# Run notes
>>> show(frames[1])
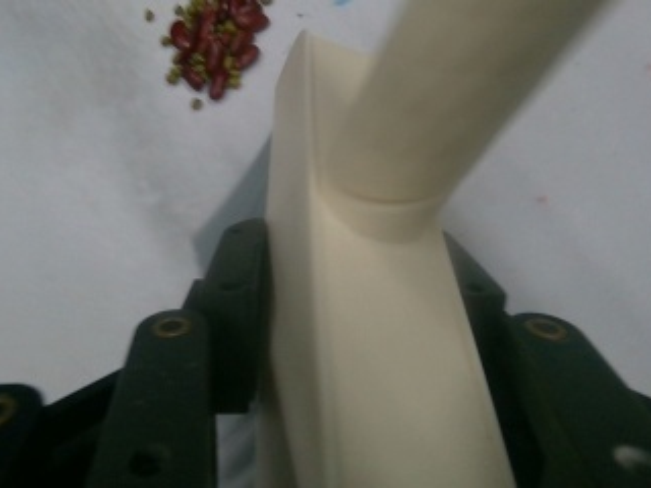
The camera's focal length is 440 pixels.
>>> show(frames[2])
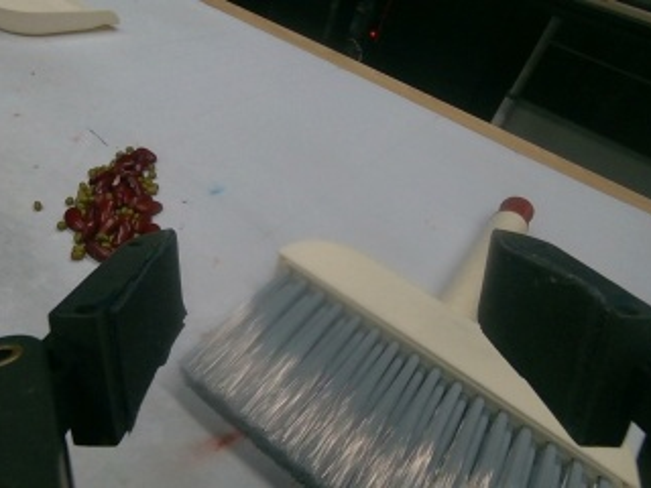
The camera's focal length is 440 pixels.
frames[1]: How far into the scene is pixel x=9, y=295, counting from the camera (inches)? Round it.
6

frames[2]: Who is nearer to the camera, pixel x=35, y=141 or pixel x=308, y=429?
pixel x=308, y=429

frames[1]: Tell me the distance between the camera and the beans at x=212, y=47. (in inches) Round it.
8

